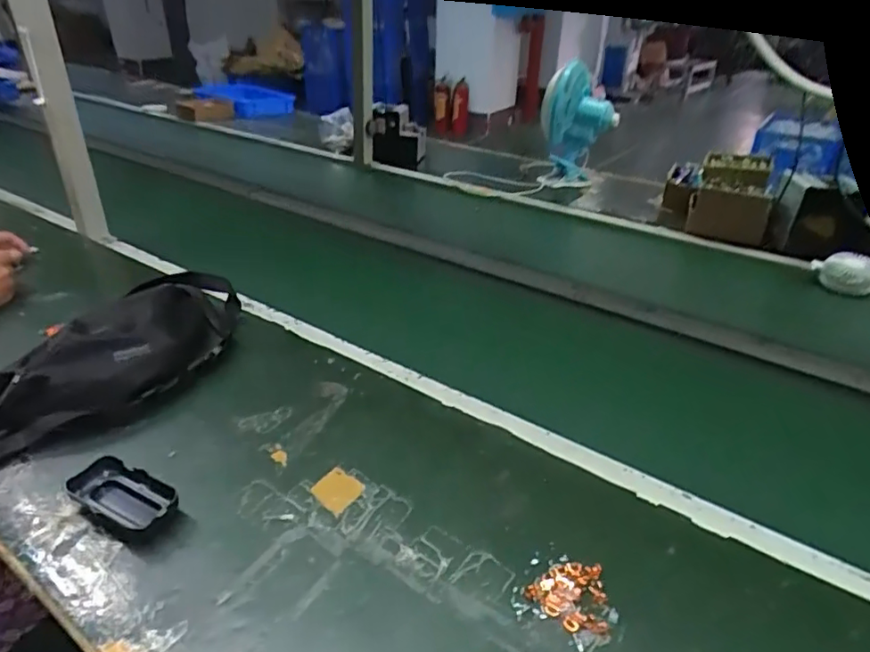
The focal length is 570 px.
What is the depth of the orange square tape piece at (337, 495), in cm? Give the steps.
Edges: (322, 505), (352, 475)
Real size ≈ 4.4 cm
Size in pixels = √((352 − 322)² + (505 − 475)²) = 42 px
Depth = focal length × real size / size in pixels = 570 × 4.4 / 42 = 59.7 cm
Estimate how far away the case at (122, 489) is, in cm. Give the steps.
Edges: (78, 473), (166, 515)
Real size ≈ 9.6 cm
Size in pixels = √((166 − 78)² + (515 − 473)²) = 98 px
Depth = focal length × real size / size in pixels = 570 × 9.6 / 98 = 55.8 cm
